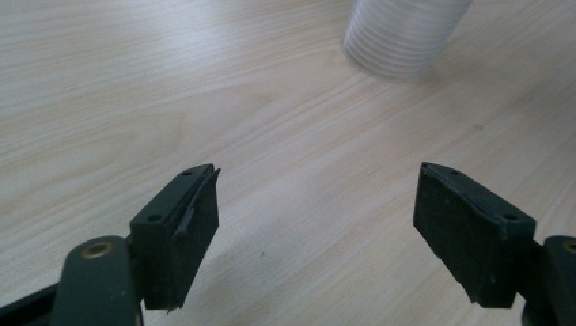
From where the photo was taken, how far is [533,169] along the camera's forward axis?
7.64 inches

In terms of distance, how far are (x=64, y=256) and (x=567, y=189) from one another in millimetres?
284

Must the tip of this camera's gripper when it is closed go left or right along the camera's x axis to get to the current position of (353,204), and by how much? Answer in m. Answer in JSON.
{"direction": "right", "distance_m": 0.026}

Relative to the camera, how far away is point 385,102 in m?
0.204

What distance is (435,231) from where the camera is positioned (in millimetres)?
89

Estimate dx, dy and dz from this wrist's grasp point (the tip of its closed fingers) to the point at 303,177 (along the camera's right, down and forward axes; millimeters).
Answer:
(-1, 0, 49)

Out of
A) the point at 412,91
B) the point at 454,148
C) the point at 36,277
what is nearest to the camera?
the point at 36,277

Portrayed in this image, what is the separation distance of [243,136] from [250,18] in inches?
4.54

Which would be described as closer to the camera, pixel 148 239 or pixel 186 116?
pixel 148 239

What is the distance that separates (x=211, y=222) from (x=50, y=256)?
8.7 centimetres

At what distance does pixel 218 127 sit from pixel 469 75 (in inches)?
8.07

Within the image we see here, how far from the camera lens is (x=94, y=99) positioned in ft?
0.550

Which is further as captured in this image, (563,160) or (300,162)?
(563,160)

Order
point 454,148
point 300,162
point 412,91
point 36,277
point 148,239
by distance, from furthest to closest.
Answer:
point 412,91 → point 454,148 → point 300,162 → point 36,277 → point 148,239

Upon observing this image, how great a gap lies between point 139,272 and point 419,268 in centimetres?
13.1

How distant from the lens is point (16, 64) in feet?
0.566

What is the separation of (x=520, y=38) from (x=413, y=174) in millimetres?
224

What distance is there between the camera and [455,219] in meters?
0.079

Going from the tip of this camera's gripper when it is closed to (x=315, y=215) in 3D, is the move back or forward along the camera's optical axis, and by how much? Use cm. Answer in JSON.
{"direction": "forward", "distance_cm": 3.8}

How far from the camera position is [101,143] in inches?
6.07

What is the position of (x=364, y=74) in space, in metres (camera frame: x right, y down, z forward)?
(0.056, -0.066, 0.217)

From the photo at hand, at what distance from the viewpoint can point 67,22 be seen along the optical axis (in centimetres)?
19.7

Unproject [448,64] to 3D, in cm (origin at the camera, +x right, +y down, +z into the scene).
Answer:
(13.2, -8.1, 24.1)

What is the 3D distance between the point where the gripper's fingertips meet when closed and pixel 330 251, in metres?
0.048

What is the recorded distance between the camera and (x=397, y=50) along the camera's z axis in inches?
7.76

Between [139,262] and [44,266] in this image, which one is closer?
[139,262]

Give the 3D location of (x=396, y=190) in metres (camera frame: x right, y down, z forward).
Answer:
(0.061, 0.016, 0.168)
